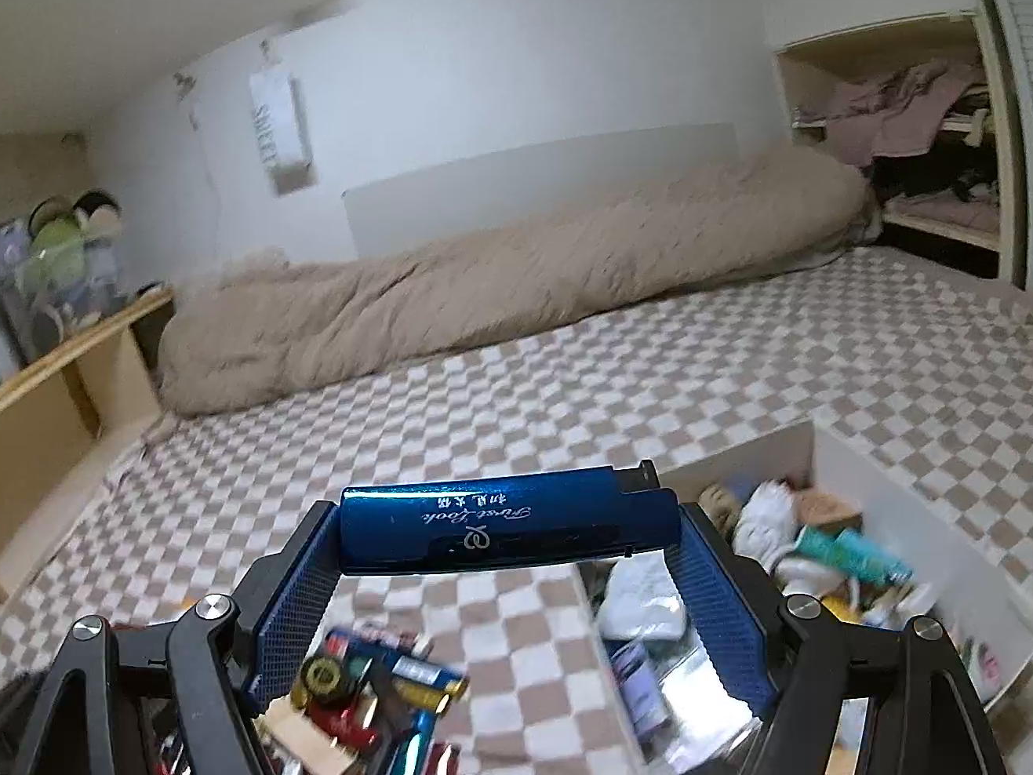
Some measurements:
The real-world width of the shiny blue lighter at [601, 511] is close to 2.0 cm.
